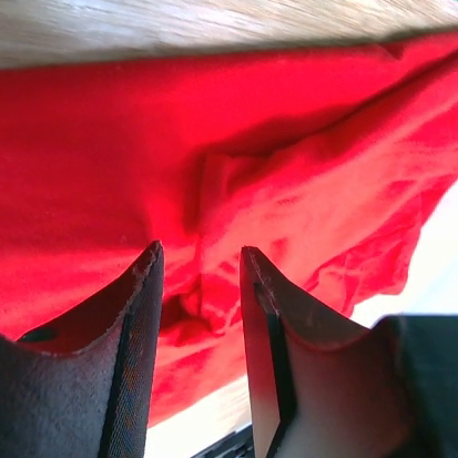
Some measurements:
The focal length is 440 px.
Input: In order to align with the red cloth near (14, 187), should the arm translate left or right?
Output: Left, I think.
